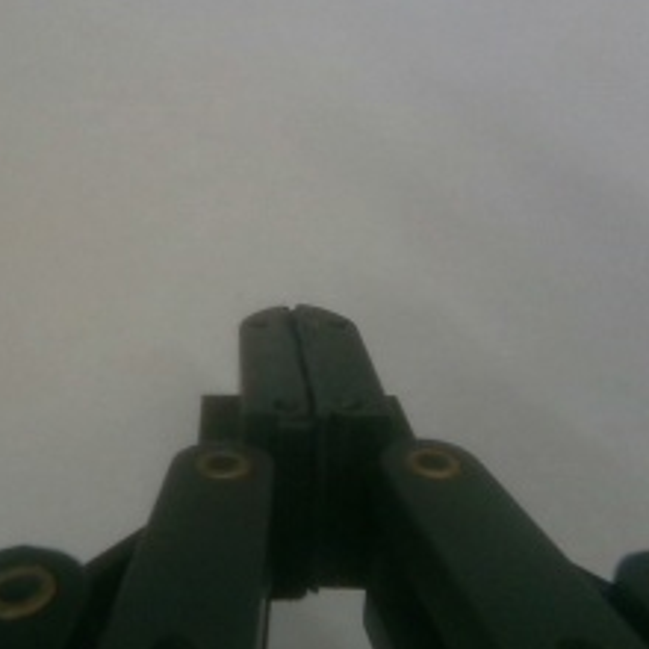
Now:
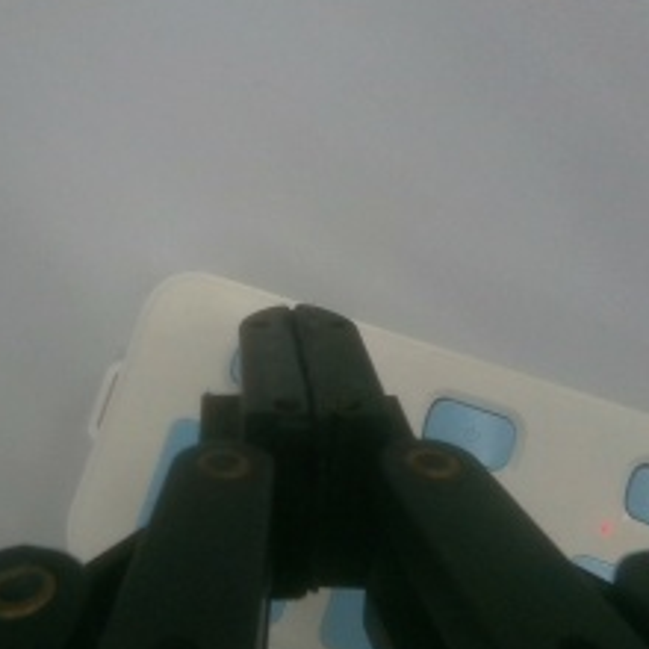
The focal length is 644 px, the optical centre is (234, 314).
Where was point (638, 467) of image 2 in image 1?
out of view
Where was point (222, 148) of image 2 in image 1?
out of view
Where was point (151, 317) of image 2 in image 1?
out of view
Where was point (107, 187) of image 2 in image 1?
out of view
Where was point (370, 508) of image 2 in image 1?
on the gripper
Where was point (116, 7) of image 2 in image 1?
out of view
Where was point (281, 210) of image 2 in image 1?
out of view
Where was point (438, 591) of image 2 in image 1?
on the gripper
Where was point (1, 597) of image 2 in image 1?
on the gripper
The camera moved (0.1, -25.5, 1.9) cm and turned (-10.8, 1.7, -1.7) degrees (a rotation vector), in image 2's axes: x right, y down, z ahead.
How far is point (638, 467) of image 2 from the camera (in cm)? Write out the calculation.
Same point in image 1: out of view, so can't triangulate
Depth by eye ≈ 12.9 cm
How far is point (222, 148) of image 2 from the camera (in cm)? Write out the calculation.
Same point in image 1: out of view, so can't triangulate
Depth by eye ≈ 17.6 cm
